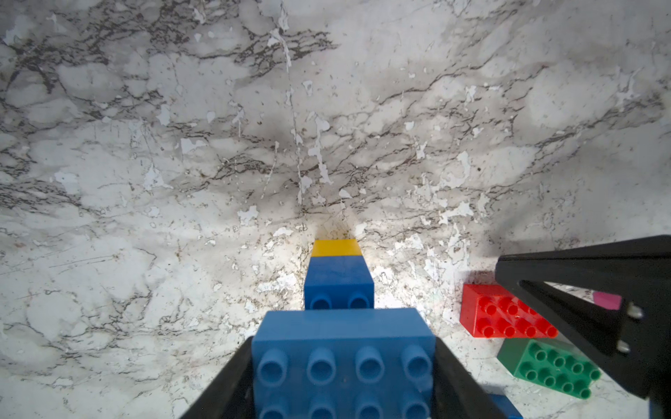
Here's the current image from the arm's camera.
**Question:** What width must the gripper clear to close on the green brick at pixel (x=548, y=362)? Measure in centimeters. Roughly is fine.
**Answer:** 3

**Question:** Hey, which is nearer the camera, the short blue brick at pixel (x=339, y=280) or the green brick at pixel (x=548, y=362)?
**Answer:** short blue brick

